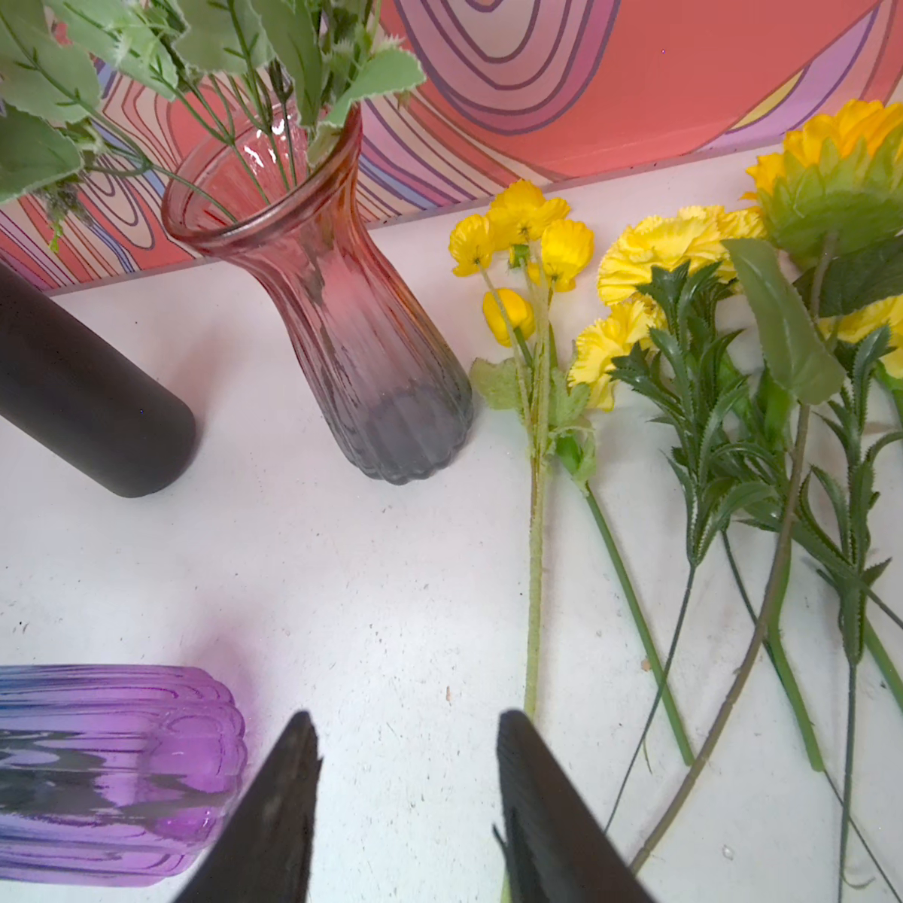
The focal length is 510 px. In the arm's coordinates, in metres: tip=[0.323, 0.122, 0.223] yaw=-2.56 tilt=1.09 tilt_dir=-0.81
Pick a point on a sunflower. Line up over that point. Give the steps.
Sunflower: at (855, 171)
Going straight down, the gripper lands at: (533, 789)
Gap right in the picture ≈ 0.199 m
Gap up in the picture ≈ 0.234 m
Picture right, in the arm's axes = (cos(yaw), sin(yaw)) = (cos(-2.56), sin(-2.56)) = (-0.836, -0.549)
Picture up, in the arm's axes = (-sin(yaw), cos(yaw)) = (0.549, -0.836)
Move = gap right * picture right + gap up * picture up = 0.199 * (-0.836, -0.549) + 0.234 * (0.549, -0.836) = (-0.038, -0.305) m
Goal = tip + move = (0.323, 0.122) + (-0.038, -0.305) = (0.285, -0.183) m
Length of the move = sqrt((-0.038)^2 + (-0.305)^2) = 0.307 m
Lined up to begin with (within 0.02 m)? 0.307 >= 0.02, so no
